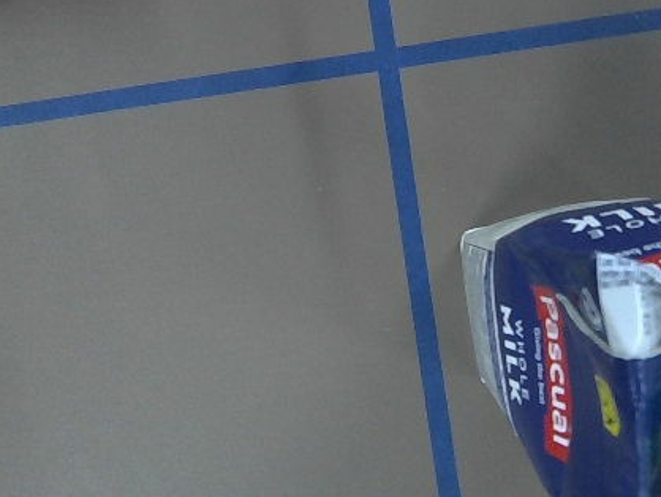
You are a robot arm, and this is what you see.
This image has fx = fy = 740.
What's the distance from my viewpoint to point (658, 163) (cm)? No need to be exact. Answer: About 33 cm from the camera.
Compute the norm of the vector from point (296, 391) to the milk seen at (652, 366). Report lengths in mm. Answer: Just about 229 mm.
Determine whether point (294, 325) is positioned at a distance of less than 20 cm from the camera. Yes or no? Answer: No.
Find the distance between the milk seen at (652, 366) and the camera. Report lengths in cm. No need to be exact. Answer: It's about 14 cm away.
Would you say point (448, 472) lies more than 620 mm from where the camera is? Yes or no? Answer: No.
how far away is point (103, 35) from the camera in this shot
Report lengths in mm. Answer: The depth is 352 mm.
